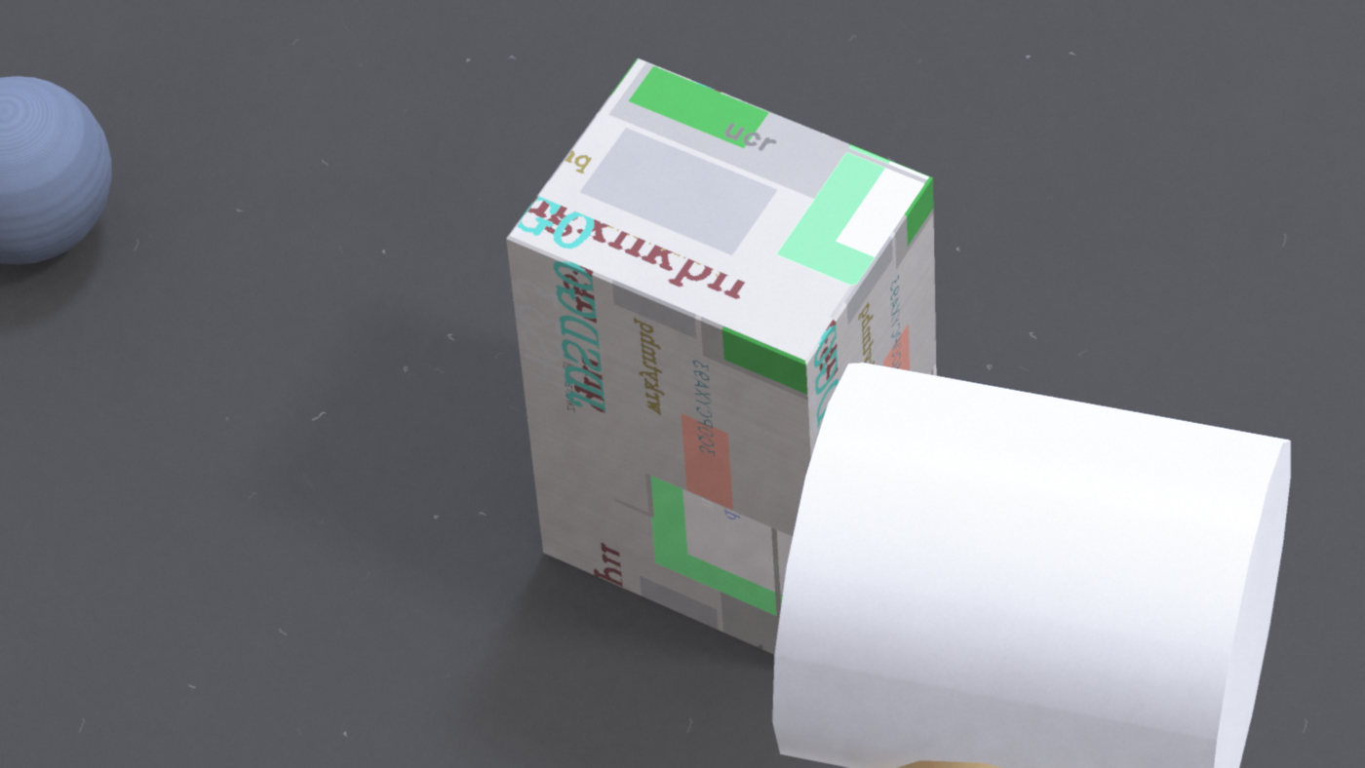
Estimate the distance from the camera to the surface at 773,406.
Around 1.49 m.
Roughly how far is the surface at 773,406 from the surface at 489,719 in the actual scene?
About 0.15 m.
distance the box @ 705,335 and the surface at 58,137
Somewhere around 0.26 m.
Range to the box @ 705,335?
Around 1.48 m.
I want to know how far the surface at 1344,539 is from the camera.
Roughly 1.60 m.
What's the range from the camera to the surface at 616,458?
Somewhere near 1.55 m.
